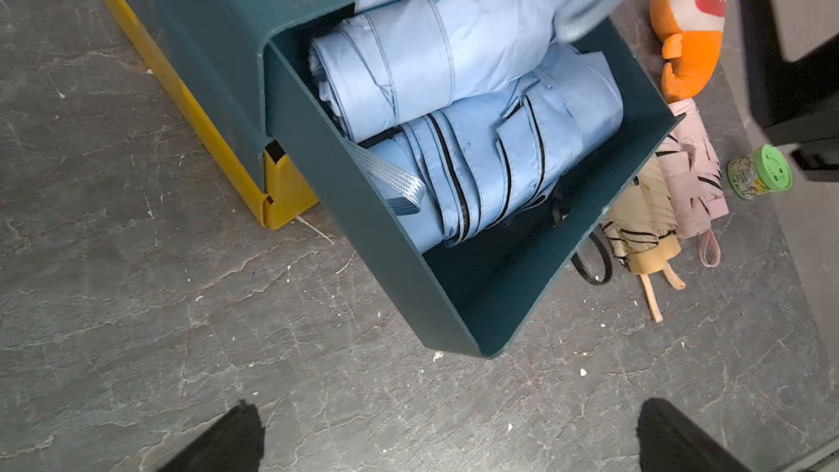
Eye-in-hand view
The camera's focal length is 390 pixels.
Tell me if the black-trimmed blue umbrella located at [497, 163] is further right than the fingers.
Yes.

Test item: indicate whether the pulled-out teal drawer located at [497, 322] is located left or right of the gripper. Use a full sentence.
Aligning the TCP with the pulled-out teal drawer located at [497, 322] requires a shift to the right.

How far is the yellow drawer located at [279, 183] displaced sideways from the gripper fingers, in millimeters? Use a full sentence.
In the left-right direction, the yellow drawer located at [279, 183] is displaced from the claw by 98 millimeters left.

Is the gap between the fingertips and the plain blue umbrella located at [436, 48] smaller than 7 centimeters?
No.

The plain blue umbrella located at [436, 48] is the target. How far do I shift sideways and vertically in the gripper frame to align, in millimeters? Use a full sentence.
It's 6 millimeters left and 70 millimeters up in the gripper's frame.

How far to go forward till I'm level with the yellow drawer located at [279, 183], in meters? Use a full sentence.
For the fingertips to be even with the yellow drawer located at [279, 183], the arm must advance 0.144 meters.

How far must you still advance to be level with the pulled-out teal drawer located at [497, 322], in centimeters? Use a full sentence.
To be level with the pulled-out teal drawer located at [497, 322], the gripper must still advance 5.7 centimeters.

